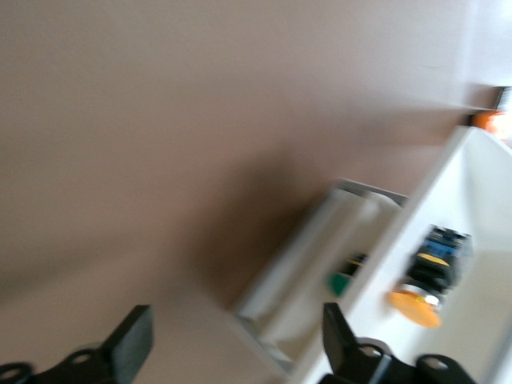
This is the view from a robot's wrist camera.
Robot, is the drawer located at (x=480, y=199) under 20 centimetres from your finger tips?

nope

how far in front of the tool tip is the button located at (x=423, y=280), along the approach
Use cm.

about 11.4 centimetres

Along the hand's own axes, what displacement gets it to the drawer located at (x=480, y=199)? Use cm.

right by 25.0 centimetres, then up by 4.3 centimetres, then forward by 17.4 centimetres

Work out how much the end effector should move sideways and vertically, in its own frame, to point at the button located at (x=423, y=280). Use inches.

right by 6.3 inches, then down by 1.0 inches

